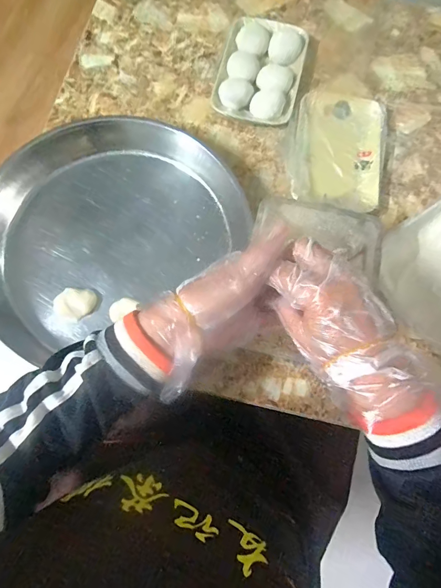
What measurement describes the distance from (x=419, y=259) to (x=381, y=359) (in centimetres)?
27.9

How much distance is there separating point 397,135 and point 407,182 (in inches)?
3.10

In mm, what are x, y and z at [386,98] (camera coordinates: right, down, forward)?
(259, -304, 546)

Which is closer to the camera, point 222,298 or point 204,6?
point 222,298

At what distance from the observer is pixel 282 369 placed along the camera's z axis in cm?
44.6

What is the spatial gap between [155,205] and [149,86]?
203 mm

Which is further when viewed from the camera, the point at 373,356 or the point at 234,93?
the point at 234,93

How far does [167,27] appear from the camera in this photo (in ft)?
1.876

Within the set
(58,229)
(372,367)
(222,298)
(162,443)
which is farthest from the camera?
(58,229)

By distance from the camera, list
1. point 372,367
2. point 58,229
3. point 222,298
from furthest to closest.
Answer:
1. point 58,229
2. point 222,298
3. point 372,367

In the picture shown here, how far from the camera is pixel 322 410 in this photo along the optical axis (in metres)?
0.435

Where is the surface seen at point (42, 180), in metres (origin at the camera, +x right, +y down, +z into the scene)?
(-0.247, -0.158, 0.488)

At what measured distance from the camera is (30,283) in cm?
45.9

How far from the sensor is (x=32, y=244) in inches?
18.71

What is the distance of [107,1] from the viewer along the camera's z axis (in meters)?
0.582

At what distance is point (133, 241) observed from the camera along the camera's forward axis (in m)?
0.492

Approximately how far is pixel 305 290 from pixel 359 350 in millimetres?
57

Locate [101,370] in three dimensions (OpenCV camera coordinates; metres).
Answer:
(-0.091, 0.058, 0.268)

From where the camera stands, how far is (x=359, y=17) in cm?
58.2

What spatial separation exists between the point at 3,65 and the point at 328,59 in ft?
3.550

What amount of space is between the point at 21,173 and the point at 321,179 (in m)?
0.412

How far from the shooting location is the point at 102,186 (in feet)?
1.649

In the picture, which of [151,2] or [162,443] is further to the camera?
[151,2]
